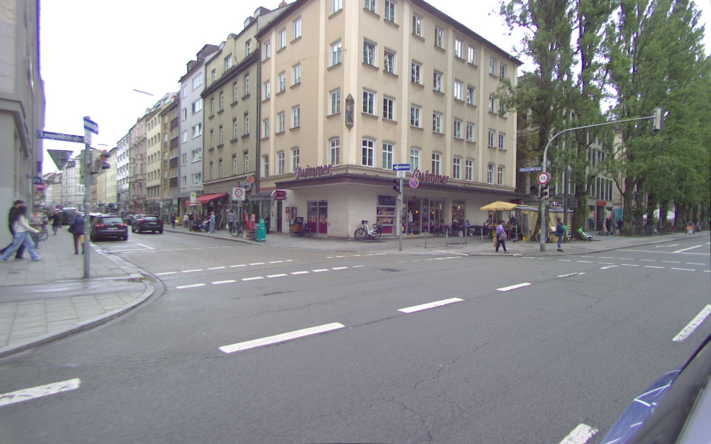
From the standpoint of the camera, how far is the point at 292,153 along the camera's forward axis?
27.0 m

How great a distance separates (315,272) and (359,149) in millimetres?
13584

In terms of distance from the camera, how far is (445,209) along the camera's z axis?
92.8 feet

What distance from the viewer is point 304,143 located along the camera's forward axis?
25.5m

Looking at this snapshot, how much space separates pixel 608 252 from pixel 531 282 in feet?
37.8

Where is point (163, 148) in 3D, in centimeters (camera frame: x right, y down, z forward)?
(-2793, -1002, 5483)

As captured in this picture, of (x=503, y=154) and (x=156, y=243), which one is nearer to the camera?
(x=156, y=243)

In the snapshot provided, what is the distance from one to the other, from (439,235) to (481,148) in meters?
8.96

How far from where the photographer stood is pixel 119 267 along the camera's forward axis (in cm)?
1090

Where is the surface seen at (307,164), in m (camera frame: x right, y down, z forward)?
(-2.65, -3.20, 22.72)

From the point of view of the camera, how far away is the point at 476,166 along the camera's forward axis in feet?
101

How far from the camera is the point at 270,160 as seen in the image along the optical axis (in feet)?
96.0

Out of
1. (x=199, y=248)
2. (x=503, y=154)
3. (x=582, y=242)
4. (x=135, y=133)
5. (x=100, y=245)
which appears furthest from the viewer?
(x=135, y=133)

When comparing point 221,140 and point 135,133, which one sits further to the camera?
point 135,133

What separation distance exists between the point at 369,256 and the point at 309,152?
1322cm

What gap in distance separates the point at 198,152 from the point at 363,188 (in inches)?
1121

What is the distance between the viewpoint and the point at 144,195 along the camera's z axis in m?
65.1

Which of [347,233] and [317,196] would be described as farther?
[317,196]

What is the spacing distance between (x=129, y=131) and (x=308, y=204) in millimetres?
68288

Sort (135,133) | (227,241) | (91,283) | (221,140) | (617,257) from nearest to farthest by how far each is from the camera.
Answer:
(91,283), (617,257), (227,241), (221,140), (135,133)

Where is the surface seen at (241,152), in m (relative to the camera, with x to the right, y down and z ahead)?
(-9.84, -5.67, 33.30)

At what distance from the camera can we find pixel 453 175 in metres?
28.5

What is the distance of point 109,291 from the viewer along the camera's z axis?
735 centimetres
